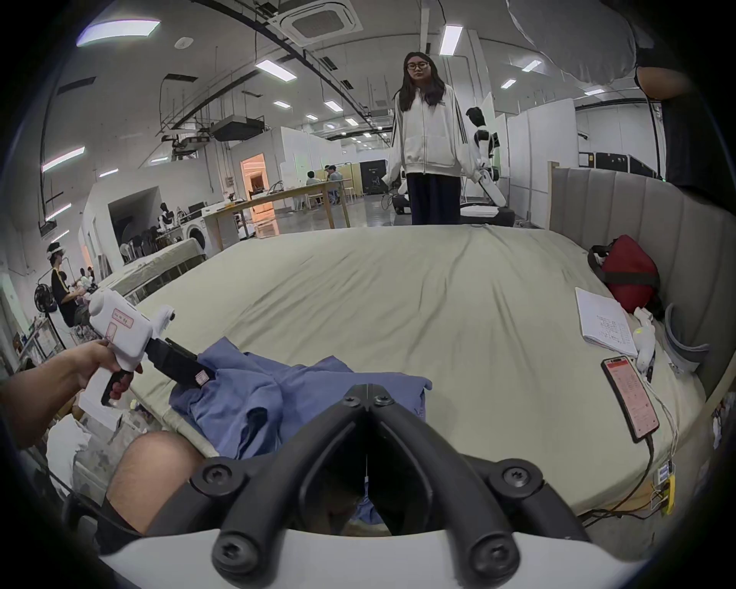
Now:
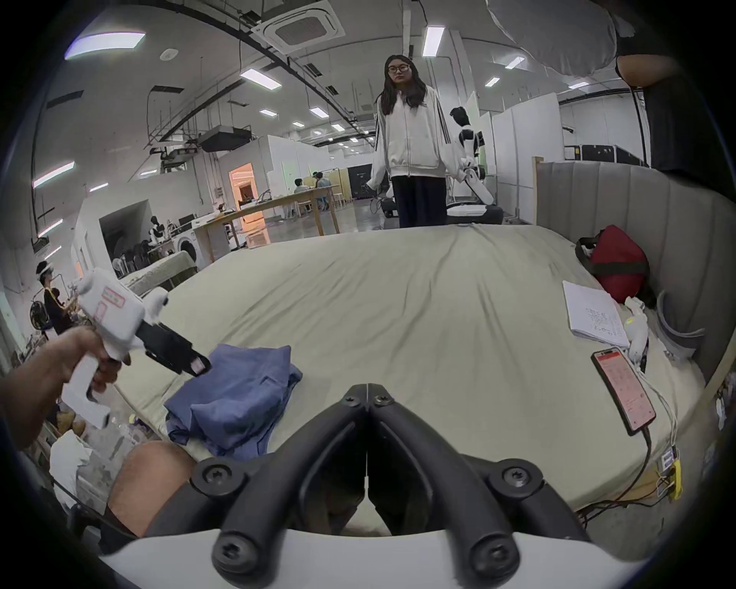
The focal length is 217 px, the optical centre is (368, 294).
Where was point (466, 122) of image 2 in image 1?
[481, 123]
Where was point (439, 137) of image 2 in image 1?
[456, 136]
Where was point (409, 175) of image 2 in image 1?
[425, 172]
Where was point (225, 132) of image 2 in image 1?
[238, 122]
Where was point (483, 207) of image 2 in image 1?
[495, 209]
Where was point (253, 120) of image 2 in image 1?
[266, 111]
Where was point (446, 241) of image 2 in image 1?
[460, 240]
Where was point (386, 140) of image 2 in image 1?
[403, 136]
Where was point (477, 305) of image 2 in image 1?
[492, 306]
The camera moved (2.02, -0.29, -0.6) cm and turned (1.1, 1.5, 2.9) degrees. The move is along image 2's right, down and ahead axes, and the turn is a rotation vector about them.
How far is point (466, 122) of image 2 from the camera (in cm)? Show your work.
In image 1: (481, 123)
Lens distortion: too large to triangulate
Estimated depth ≈ 180.5 cm
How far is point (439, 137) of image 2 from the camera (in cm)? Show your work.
In image 1: (456, 136)
Lens distortion: too large to triangulate
Estimated depth ≈ 101.9 cm
